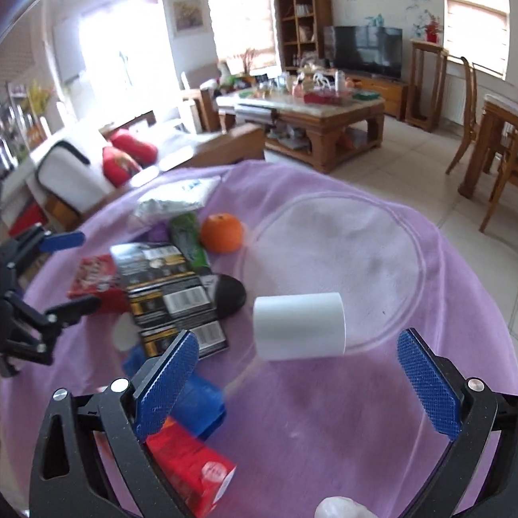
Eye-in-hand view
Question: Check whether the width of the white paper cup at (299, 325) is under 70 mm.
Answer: Yes

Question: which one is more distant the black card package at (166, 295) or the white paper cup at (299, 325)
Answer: The black card package

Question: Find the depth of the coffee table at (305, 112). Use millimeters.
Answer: 1345 mm

